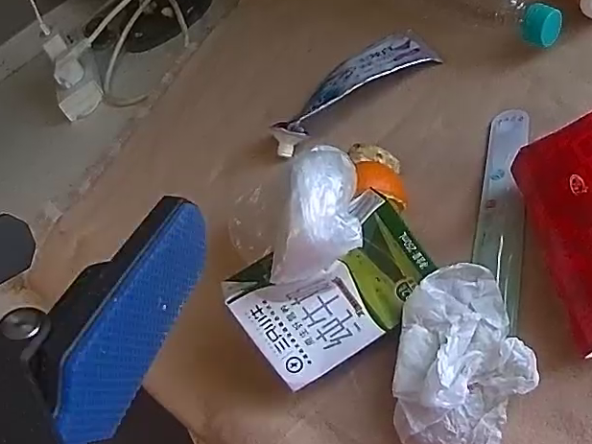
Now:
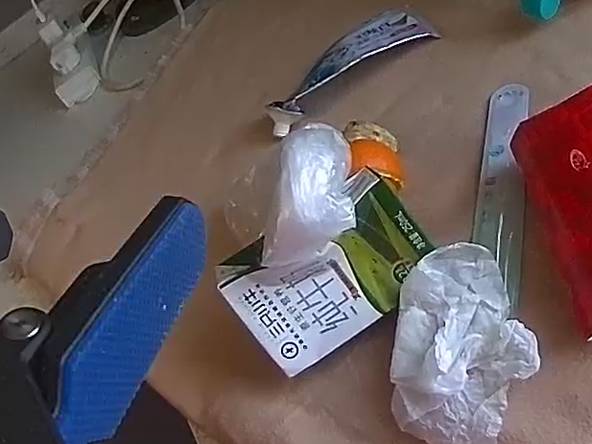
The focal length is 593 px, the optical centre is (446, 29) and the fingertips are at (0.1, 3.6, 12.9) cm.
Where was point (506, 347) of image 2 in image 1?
[505, 364]
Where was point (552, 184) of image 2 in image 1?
[550, 207]
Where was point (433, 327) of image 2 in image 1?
[434, 344]
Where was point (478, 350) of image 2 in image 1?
[478, 366]
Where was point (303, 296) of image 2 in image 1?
[308, 313]
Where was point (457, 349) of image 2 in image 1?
[458, 365]
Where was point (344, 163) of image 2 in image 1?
[350, 184]
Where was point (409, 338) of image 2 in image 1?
[411, 355]
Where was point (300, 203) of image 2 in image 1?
[310, 223]
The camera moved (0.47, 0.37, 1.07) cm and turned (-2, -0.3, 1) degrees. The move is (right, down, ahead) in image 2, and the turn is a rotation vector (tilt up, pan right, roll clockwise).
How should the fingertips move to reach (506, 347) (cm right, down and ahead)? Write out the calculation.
In image 1: (505, 364)
Lens distortion: too large to triangulate
Depth by eye ≈ 24.8 cm
Right of the camera ≈ 2.8 cm
Down from the camera ≈ 14.9 cm
Offset = (right, down, depth) − fingertips = (2.8, 14.9, 24.8) − (0.1, 3.6, 12.9) = (2.7, 11.3, 11.9) cm
Between the fingers? no
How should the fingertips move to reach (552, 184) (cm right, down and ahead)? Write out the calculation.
In image 1: (550, 207)
Lens distortion: small
With the camera's turn undone = (550, 207) rotated by (2, 0.3, -1) degrees = (555, 183)
Shift in x = 555 − 552 = 3 px, too small to triangulate
Depth by eye ≈ 30.0 cm
Right of the camera ≈ 5.5 cm
Down from the camera ≈ 8.1 cm
Offset = (right, down, depth) − fingertips = (5.5, 8.1, 30.0) − (0.1, 3.6, 12.9) = (5.4, 4.5, 17.1) cm
Between the fingers? no
